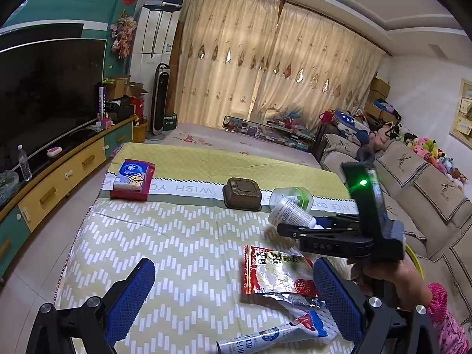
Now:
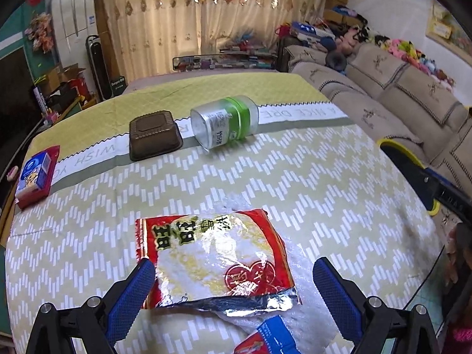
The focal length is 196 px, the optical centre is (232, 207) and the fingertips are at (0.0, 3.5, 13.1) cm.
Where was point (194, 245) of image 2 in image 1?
[280, 266]
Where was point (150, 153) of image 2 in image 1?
[241, 207]
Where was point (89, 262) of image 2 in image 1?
[195, 261]
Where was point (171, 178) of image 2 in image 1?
[255, 229]
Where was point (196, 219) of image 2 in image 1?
[280, 254]
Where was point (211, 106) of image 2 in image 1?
[286, 190]
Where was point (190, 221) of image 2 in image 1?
[278, 254]
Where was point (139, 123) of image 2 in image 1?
[237, 183]
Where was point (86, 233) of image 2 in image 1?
[192, 242]
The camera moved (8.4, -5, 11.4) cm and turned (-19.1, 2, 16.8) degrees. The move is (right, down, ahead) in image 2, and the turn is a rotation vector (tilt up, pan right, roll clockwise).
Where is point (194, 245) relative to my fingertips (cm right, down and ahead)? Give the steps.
Match in image 1: (280, 266)
Lens distortion: small
Corrected for the turn = (280, 266) rotated by (19.1, -2, -16.8) degrees = (277, 185)
Shift in x = 277 - 194 = 83 px
Pixels from centre = 277 - 232 = 45 px
Depth = (focal length * move right - pixels from centre * move ahead) / shift = (196 * 8.4 - 45 * 11.4) / 83 = (1646.4 - 513) / 83 = 1133.4 / 83 = 13.7 cm
Right of the camera = (x - centre x) * depth / focal length = (194 - 232) * 13.7 / 196 = -2.7 cm
Down from the camera = (y - centre y) * depth / focal length = (245 - 207) * 13.7 / 196 = 2.7 cm
Offset = (right, down, depth) - fingertips = (-2.7, 2.7, 13.7) - (0.0, 3.5, 13.1) = (-2.7, -0.8, 0.6) cm
Between the fingers? maybe
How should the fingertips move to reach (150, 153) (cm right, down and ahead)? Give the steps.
Match in image 1: (241, 207)
Lens distortion: too large to triangulate
Estimated depth ~ 21.1 cm
Right of the camera ~ -9.7 cm
Down from the camera ~ -6.4 cm
Offset = (right, down, depth) - fingertips = (-9.7, -6.4, 21.1) - (0.0, 3.5, 13.1) = (-9.7, -9.9, 8.0) cm
Between the fingers? no
